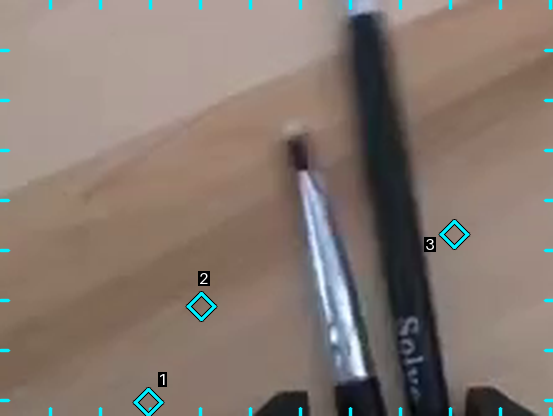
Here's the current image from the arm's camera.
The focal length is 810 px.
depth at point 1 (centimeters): 11.3
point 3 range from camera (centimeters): 11.8
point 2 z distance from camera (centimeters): 11.6
